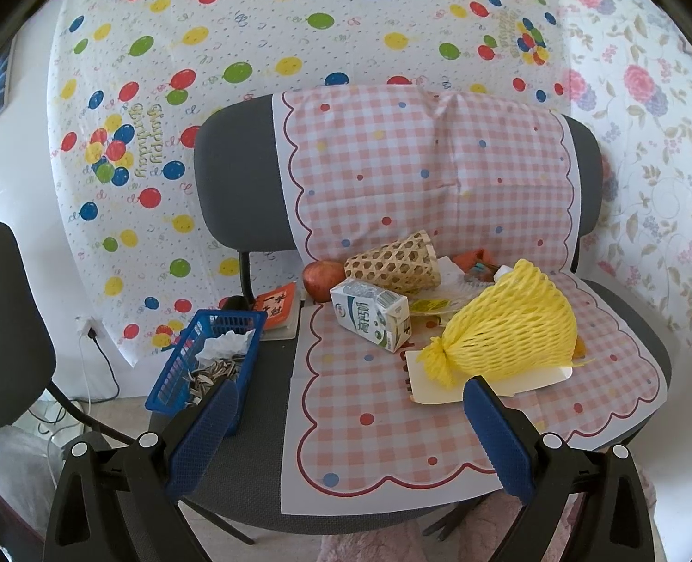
Prompt: Nearer to camera: point (253, 497), or point (184, 200)?
A) point (253, 497)
B) point (184, 200)
Response: A)

Prompt: Point (106, 266) — depth?
A) 9.3 in
B) 18.8 in
C) 2.3 in
D) 4.6 in
Response: B)

Prompt: Can you tell how far point (344, 143) is from the camera?
A) 16.2 in
B) 10.5 in
Response: A)

Prompt: So how far away from us is point (358, 240) in this picture?
A) 72.8 in
B) 143.6 in
C) 36.9 in
D) 18.7 in
Response: D)

Prompt: How long would a straight line from point (106, 266) to point (387, 353) be?
A) 24.6 in
B) 8.2 in
C) 14.2 in
Response: A)

